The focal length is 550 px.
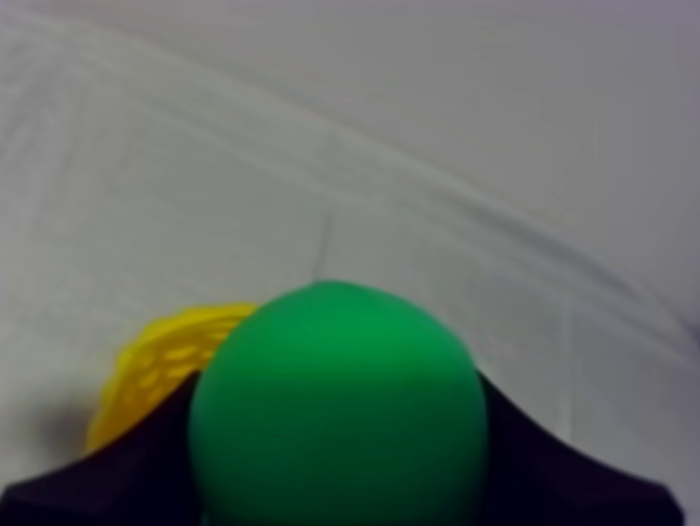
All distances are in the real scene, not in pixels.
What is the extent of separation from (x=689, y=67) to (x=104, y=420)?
41.4cm

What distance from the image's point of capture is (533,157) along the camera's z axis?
0.412m

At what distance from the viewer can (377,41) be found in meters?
0.361

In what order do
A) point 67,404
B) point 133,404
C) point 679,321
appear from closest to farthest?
point 133,404 → point 67,404 → point 679,321

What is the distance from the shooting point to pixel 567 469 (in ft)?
0.252

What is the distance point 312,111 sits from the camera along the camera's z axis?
406 millimetres

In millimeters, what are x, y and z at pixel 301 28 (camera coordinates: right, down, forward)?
(-35, -168, 363)

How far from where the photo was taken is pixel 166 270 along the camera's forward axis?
12.10 inches

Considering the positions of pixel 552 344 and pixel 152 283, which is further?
pixel 552 344

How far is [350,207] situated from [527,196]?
0.161m

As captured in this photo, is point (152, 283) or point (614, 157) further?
point (614, 157)

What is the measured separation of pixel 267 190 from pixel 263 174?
0.014 m

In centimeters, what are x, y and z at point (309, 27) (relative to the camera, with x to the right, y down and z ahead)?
(-2.9, -16.8, 36.1)

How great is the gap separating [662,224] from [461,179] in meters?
0.198

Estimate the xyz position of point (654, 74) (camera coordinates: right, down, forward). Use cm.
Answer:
(22.1, -13.7, 33.3)

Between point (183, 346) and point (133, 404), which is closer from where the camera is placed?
point (133, 404)

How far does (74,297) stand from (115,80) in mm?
166

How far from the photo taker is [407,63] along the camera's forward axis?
0.371m

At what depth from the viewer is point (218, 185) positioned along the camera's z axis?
1.140 feet

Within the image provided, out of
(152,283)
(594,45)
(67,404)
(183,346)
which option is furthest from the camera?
(594,45)

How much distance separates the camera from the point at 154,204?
321mm

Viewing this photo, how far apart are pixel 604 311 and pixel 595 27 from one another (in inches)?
10.26

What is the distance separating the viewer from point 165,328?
19.0cm
